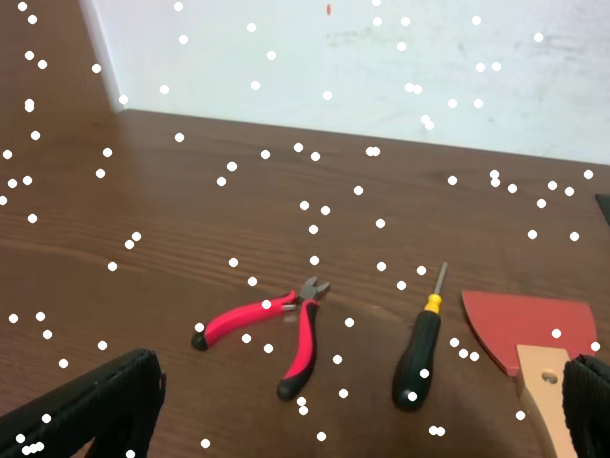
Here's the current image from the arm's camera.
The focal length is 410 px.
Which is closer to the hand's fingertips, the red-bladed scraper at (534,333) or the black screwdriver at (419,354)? black screwdriver
